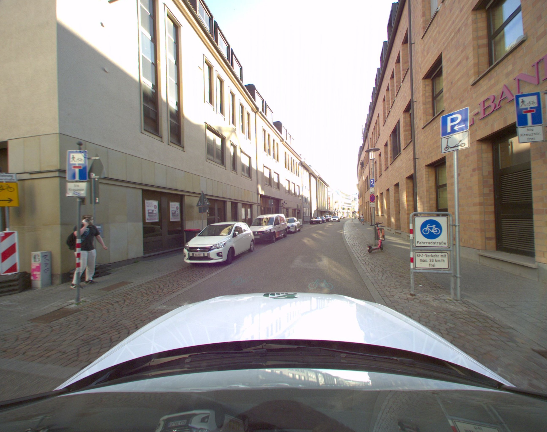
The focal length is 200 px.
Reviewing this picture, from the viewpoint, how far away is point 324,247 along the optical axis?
9.63 m

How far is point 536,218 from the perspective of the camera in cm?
432

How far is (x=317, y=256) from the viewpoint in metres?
7.68

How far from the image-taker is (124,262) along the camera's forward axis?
7101mm

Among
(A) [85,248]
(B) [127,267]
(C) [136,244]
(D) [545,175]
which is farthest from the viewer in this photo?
(C) [136,244]

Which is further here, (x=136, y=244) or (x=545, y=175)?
(x=136, y=244)

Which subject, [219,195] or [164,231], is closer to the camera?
[164,231]

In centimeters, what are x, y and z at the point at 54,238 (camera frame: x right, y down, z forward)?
(-603, 64, 552)

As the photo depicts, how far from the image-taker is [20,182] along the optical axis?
5.42 meters

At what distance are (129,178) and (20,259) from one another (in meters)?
3.46

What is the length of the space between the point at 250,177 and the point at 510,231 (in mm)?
16453

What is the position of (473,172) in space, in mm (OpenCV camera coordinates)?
(5831, -1257, 6085)

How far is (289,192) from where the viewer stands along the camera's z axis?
3126 cm

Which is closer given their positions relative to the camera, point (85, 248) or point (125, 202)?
point (85, 248)

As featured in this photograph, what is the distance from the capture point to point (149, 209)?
27.3 feet

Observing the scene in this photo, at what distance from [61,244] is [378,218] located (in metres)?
24.1

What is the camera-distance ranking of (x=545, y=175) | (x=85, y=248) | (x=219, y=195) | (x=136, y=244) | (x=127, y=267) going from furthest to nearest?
(x=219, y=195) > (x=136, y=244) > (x=127, y=267) > (x=85, y=248) > (x=545, y=175)

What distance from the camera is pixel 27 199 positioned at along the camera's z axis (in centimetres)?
559

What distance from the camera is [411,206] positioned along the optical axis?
1165cm

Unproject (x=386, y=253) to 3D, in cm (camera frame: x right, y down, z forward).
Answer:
(436, 155, 819)

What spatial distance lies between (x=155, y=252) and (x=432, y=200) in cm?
1191

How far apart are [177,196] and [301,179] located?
30.7 metres

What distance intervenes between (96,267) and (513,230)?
11.0 meters
